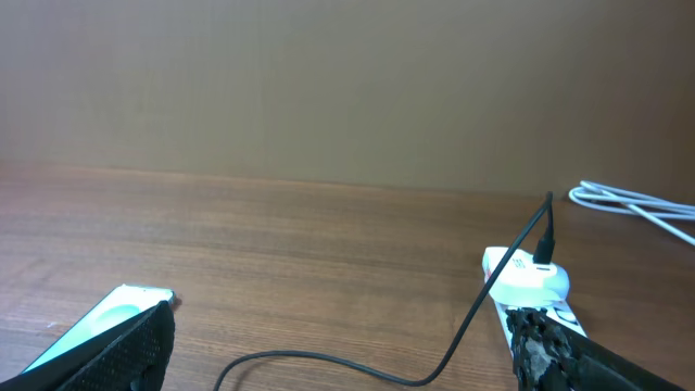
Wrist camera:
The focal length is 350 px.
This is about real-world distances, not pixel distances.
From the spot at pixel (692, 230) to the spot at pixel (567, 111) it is 254 mm.
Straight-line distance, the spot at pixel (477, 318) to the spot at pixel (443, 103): 354 mm.
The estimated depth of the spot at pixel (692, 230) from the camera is 527 mm.
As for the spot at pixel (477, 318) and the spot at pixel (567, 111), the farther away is the spot at pixel (567, 111).
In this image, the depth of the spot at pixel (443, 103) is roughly 575 mm.
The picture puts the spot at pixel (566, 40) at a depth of 517 mm.
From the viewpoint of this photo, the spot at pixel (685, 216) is 549 mm away.
